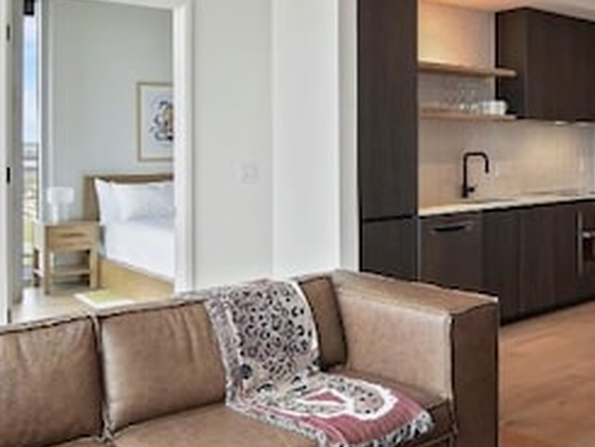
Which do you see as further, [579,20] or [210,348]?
[579,20]

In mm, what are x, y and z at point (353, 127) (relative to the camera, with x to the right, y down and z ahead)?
(363, -595, 4339)

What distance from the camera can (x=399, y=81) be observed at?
453cm

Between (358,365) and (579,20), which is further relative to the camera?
(579,20)

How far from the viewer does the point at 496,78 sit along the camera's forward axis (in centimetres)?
582

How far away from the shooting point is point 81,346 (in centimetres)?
247

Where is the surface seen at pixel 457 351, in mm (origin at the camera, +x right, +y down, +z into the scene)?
(585, 449, 2546)

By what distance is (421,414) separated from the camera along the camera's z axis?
7.83 ft

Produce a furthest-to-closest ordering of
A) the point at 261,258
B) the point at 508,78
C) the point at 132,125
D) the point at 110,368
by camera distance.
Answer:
the point at 132,125 > the point at 508,78 > the point at 261,258 > the point at 110,368

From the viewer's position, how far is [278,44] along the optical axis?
4736 millimetres

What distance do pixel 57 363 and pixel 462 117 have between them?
12.7 feet

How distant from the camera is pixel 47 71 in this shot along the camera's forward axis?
271 inches

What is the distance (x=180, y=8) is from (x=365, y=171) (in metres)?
1.51

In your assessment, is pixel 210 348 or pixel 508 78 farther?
pixel 508 78

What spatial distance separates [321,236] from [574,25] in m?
3.31

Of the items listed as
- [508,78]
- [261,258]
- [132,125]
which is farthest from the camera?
[132,125]

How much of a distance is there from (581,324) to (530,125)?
1958mm

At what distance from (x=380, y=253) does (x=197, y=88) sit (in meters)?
1.54

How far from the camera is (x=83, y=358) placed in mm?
2456

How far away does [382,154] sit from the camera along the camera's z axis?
4.52 m

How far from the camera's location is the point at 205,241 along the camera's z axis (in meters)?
4.63

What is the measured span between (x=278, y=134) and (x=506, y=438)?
2454 mm

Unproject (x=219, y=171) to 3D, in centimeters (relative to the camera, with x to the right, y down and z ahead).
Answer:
(-45, -35, 465)
